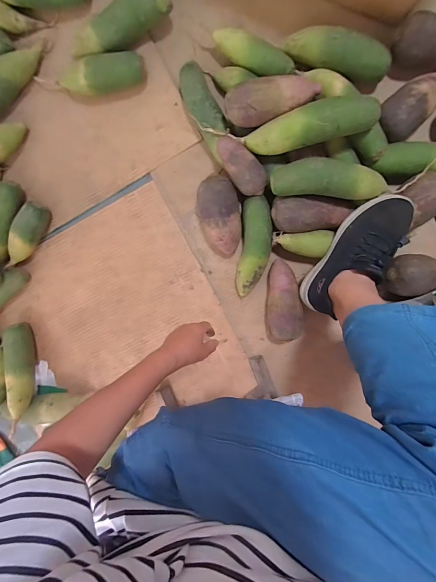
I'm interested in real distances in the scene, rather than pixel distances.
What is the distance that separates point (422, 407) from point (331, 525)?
0.126m

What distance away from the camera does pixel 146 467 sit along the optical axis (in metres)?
0.322

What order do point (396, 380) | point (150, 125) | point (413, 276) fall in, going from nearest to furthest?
point (396, 380)
point (413, 276)
point (150, 125)

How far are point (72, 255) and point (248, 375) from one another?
1.556 ft

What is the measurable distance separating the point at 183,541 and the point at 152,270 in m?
0.507

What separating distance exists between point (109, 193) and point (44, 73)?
0.272 metres

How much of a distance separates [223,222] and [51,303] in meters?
0.439

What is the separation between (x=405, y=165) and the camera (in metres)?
0.541

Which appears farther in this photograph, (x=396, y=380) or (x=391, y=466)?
(x=396, y=380)

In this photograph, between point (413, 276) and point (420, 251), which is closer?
point (413, 276)

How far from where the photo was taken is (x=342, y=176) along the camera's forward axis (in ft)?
1.615

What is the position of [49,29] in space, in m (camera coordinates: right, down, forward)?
(-0.336, -0.521, 0.586)

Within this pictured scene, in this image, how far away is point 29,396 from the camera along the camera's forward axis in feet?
2.126

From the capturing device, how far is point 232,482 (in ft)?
0.895

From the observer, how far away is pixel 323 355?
0.635 metres

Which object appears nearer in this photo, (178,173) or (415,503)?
(415,503)

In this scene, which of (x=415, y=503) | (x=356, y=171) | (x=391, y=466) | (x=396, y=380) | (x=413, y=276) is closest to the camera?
(x=415, y=503)

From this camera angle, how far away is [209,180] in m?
0.549

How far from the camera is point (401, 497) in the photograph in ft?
0.708

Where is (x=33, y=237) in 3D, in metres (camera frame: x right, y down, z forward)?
(-0.389, -0.112, 0.620)

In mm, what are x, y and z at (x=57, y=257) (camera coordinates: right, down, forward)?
(-353, -74, 649)

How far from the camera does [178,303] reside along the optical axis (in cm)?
66.0

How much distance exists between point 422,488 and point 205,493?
0.591 ft
